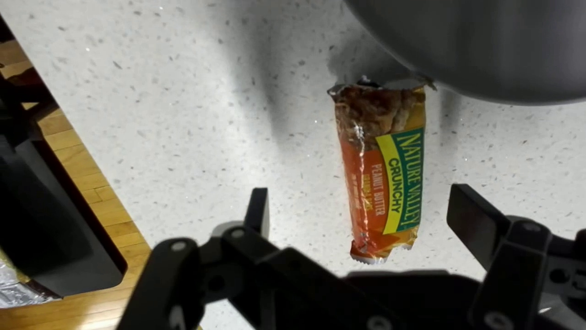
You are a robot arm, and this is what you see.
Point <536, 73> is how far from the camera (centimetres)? approx. 16.8 cm
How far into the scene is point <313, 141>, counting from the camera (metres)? approx. 0.195 m
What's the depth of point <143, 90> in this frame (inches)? approx. 6.9 in
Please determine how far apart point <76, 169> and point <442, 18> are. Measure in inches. approx. 53.4 in
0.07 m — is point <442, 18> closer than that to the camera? no
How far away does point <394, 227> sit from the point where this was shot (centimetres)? approx. 19.6 cm
